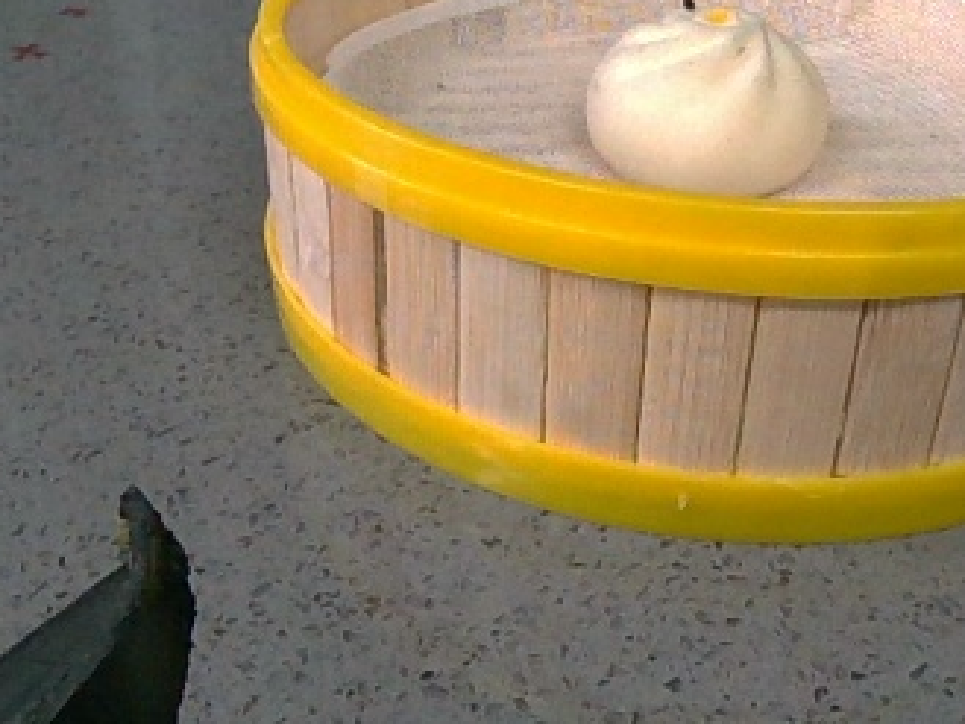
[INFO] the basket at (743, 367) lateral side: Right
[INFO] tool tip to the basket at (743, 367) along axis: 91 millimetres
